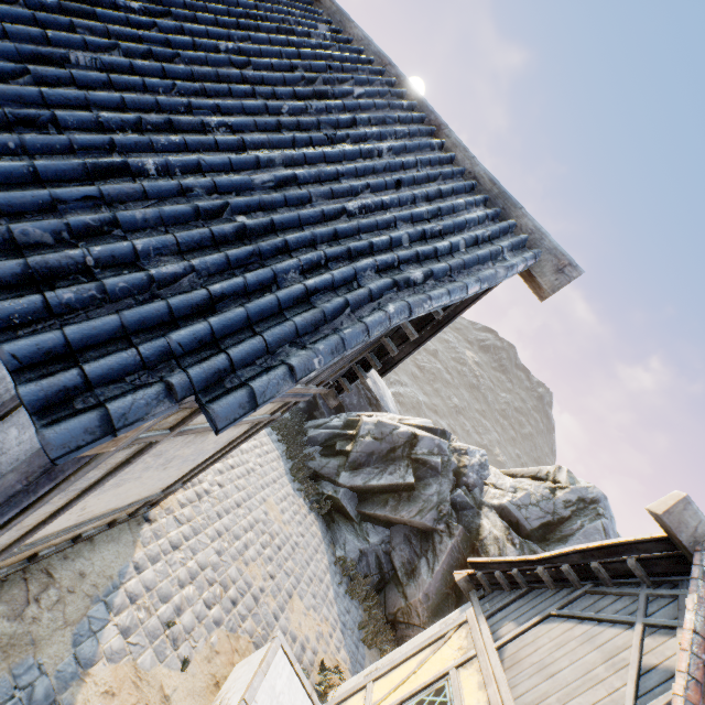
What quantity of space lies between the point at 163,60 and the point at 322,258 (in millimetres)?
1970

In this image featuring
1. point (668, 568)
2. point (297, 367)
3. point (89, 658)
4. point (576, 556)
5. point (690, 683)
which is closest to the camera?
point (297, 367)

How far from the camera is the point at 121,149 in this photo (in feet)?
6.56

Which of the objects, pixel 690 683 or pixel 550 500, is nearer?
pixel 690 683

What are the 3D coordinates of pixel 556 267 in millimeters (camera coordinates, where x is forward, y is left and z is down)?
(3377, -1958, -818)

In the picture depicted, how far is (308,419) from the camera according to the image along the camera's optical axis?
14.5 metres

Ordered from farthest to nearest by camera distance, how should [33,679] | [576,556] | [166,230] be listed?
[576,556] → [33,679] → [166,230]

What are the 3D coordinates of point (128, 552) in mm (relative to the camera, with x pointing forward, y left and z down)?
(4559, 2899, 2586)

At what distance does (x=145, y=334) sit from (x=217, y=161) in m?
1.32

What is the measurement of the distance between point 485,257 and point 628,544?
12.9 ft

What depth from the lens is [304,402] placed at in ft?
47.5

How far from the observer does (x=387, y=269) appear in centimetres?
244

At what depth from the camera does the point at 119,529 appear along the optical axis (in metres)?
4.65

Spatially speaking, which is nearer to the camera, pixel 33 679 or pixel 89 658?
pixel 33 679

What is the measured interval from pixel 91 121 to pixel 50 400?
166 cm

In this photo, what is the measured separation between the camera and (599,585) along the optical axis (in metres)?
4.48

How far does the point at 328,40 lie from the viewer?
3.79 m

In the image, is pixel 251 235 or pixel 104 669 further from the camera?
pixel 104 669

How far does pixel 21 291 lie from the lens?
145 centimetres

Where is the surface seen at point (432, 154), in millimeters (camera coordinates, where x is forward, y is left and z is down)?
(3551, -804, -1992)

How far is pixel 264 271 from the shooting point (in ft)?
6.44

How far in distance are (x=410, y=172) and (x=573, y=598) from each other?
18.0 feet

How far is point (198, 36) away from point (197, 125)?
1.22 m
